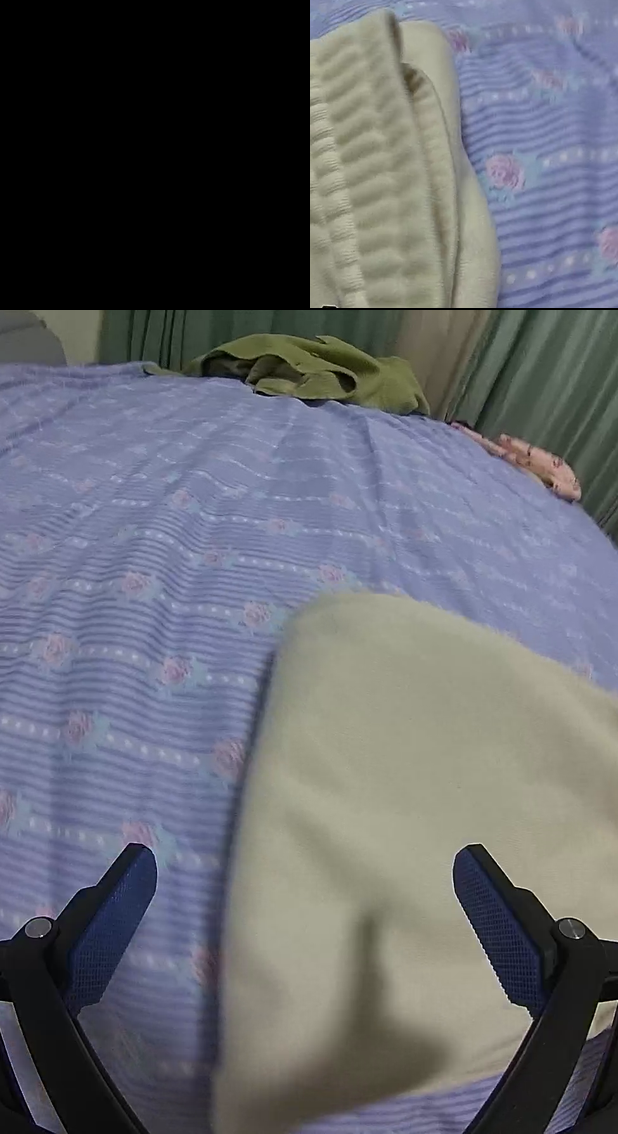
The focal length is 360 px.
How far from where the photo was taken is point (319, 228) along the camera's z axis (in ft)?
0.363

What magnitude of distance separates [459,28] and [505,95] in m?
0.068

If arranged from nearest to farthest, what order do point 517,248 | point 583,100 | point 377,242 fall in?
1. point 377,242
2. point 517,248
3. point 583,100

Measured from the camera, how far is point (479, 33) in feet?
0.750

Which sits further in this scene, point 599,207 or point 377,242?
point 599,207

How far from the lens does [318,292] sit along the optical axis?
109 millimetres

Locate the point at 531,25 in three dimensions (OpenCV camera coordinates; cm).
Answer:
(4.7, -8.7, 22.8)

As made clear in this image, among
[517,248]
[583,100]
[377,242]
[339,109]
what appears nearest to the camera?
[377,242]

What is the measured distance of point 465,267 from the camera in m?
0.100

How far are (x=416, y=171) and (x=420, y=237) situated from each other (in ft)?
0.066

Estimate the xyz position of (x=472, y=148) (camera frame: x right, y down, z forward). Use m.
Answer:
(0.004, -0.003, 0.180)

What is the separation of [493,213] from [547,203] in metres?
0.025

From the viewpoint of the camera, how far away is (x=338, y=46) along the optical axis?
0.135m

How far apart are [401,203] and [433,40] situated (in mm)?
100

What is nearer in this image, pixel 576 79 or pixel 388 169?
pixel 388 169

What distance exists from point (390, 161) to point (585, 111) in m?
0.119

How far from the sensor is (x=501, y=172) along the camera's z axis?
17.0 centimetres

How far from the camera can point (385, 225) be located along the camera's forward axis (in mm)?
101

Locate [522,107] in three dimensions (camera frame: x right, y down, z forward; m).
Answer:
(0.032, -0.026, 0.191)

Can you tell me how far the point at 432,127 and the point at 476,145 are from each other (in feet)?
0.200

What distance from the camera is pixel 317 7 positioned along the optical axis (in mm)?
284

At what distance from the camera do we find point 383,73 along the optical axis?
4.90 inches
